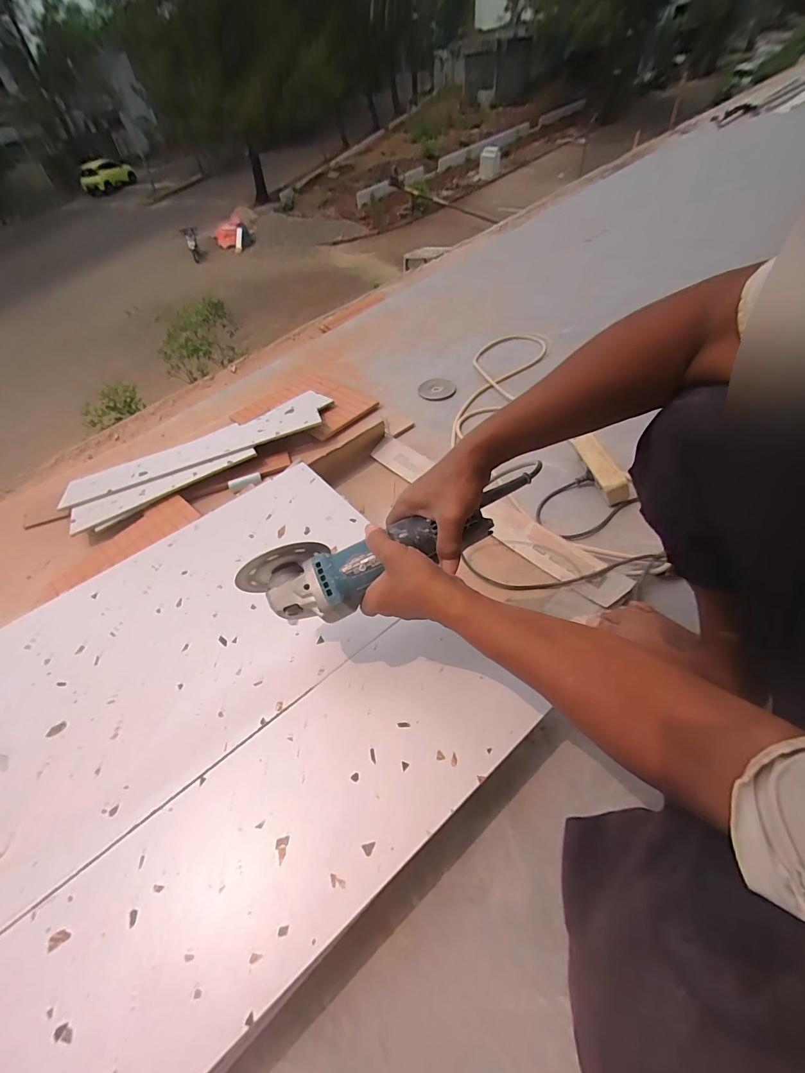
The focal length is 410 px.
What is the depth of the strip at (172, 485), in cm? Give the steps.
Edge pixels: (69, 522), (256, 455)
True span ≈ 42.2 cm
Apparent span = √((256 - 69)² + (522 - 455)²) = 199 px
Depth = focal length · true span / apparent span = 410 · 42.2 / 199 = 86.9 cm
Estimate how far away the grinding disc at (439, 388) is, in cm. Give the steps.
Edge pixels: (417, 390), (456, 390)
True span ≈ 10.5 cm
Apparent span = 456 - 417 = 39 px
Depth = focal length · true span / apparent span = 410 · 10.5 / 39 = 110.4 cm
